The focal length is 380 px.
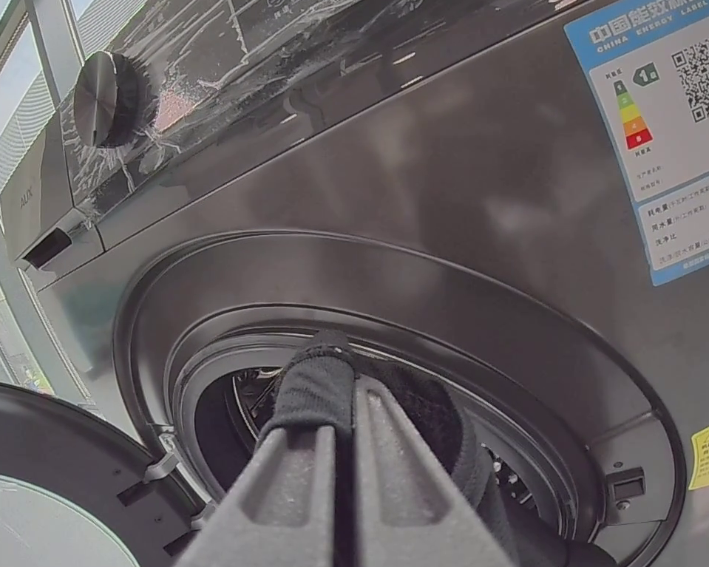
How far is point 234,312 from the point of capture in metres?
0.242

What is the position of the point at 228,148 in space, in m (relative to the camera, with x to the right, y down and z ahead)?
(-0.062, -0.064, 0.173)

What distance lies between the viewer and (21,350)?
2313mm

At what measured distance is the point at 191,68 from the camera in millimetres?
157

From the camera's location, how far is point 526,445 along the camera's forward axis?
0.205m

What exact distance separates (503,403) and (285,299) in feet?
0.429

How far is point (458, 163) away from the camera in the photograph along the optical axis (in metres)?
0.142

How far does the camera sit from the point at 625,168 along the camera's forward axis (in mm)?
121

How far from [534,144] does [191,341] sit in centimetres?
25.3

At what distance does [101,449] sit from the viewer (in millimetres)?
320

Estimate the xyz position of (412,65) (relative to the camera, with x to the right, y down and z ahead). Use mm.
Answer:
(23, -81, 128)

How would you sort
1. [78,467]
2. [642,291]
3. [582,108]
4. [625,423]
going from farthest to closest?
[78,467]
[625,423]
[642,291]
[582,108]

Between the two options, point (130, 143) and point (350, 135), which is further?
point (130, 143)

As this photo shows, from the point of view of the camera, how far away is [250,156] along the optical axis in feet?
0.562

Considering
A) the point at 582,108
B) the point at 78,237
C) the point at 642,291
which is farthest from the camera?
the point at 78,237

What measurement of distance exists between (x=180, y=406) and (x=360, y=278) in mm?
224

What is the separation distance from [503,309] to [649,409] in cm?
9.7

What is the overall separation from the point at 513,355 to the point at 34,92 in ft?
7.023

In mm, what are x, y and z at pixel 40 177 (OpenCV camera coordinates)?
(-268, -74, 258)

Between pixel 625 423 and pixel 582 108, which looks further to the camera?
pixel 625 423

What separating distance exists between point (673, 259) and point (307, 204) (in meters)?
0.159

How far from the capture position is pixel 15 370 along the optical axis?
2.523 metres

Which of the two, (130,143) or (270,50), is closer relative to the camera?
(270,50)
